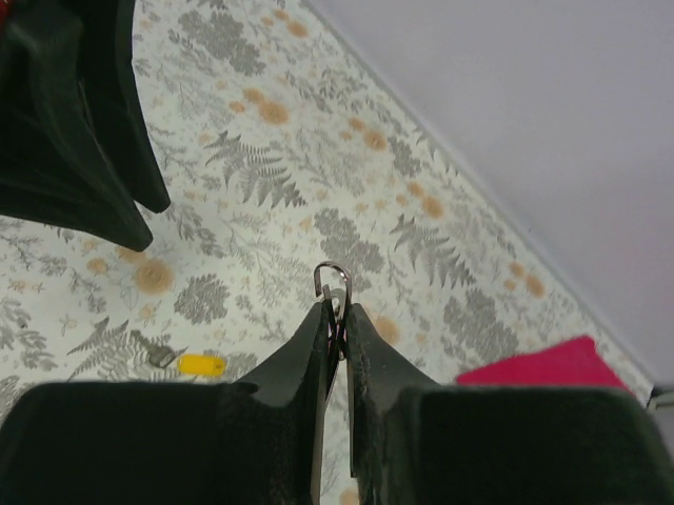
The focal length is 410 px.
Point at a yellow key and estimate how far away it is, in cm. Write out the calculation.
Location: (191, 363)
Edge pixels: (178, 363), (224, 366)
Span in pixels = √((224 - 178)² + (366 - 363)²) = 46 px
True span ≈ 4.7 cm
Distance = focal length · true span / span in pixels = 410 · 4.7 / 46 = 41.9 cm
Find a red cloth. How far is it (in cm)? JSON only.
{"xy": [572, 363], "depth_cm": 61.5}
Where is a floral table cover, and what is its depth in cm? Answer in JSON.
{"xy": [296, 167], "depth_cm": 59.9}
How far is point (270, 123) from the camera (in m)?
0.616
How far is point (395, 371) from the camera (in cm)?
8.4
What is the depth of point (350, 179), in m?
0.628
